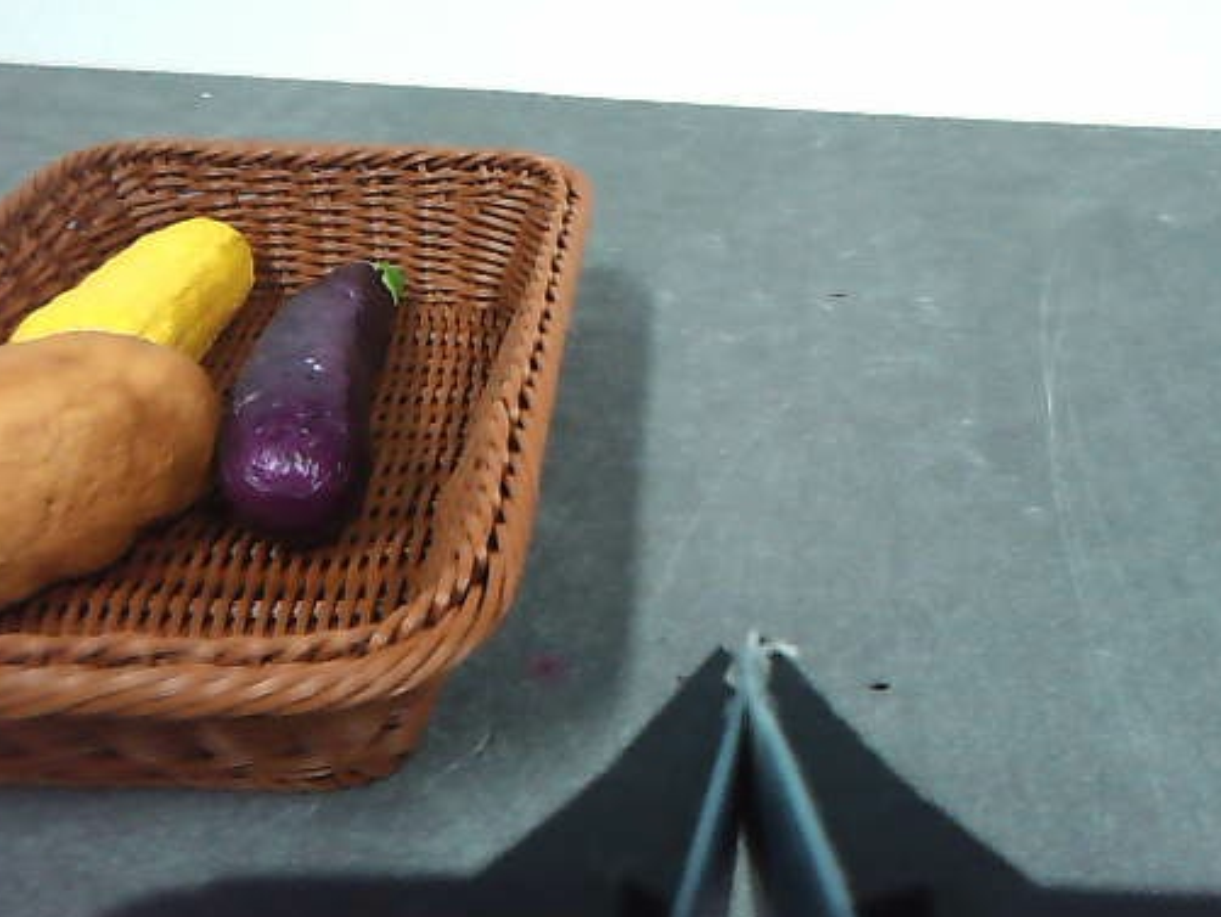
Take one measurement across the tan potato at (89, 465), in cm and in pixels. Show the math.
Actual size: about 6.0 cm
Edges: (89, 334), (89, 572)
Size in pixels = 572 - 334 = 238 px
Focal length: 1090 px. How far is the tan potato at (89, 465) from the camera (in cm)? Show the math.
Distance = focal length * actual size / size in pixels = 1090 * 6.0 / 238 = 27.5 cm
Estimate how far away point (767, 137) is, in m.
0.668
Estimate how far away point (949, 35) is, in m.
0.693
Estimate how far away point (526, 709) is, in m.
0.279
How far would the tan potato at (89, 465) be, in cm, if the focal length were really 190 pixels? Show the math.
Distance = focal length * actual size / size in pixels = 190 * 6.0 / 238 = 4.8 cm
